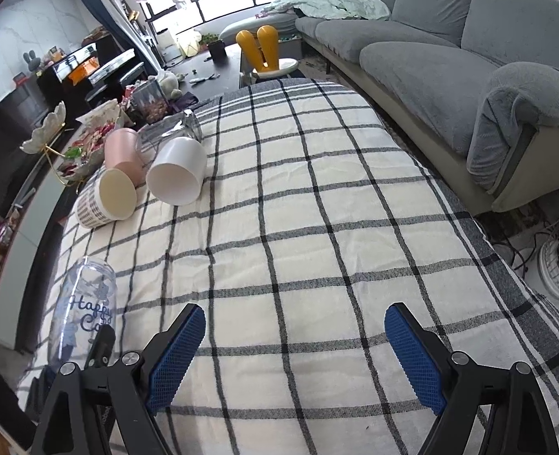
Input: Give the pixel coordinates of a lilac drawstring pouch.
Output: This image doesn't seem to have a lilac drawstring pouch in it.
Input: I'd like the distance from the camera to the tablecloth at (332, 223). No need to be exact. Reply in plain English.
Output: Maybe 228 mm.
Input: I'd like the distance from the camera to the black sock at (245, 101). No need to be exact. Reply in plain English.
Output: I can't tell, because I don't see any black sock.
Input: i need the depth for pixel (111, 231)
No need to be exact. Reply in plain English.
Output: It's 310 mm away.
